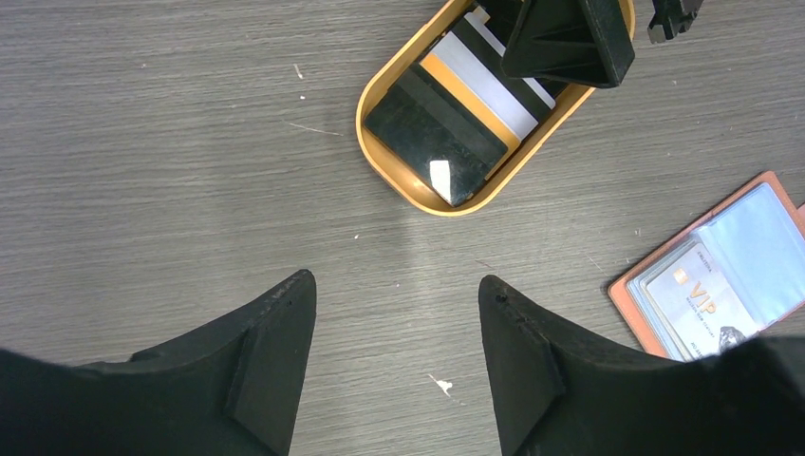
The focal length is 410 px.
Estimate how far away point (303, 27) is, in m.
0.276
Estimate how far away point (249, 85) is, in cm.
27.6
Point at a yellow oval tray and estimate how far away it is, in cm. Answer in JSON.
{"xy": [386, 163], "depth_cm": 27.5}
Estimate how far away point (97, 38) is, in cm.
26.6
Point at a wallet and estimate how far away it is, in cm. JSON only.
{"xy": [717, 285], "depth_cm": 30.0}
